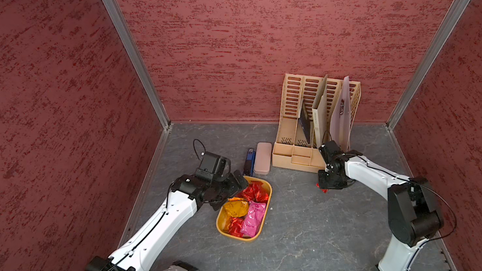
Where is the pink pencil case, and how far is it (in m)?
(263, 155), 1.080 m
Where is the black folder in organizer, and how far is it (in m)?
(305, 121), 1.040 m
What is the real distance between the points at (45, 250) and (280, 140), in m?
0.888
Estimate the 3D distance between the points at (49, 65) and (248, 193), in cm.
68.5
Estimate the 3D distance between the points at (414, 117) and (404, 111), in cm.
8.5
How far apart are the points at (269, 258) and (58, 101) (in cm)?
78.5
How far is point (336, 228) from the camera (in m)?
0.892
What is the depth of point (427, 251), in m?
0.842
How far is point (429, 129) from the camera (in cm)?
99.2
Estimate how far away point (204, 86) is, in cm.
110.2
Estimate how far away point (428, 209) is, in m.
0.519
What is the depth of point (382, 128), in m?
1.226
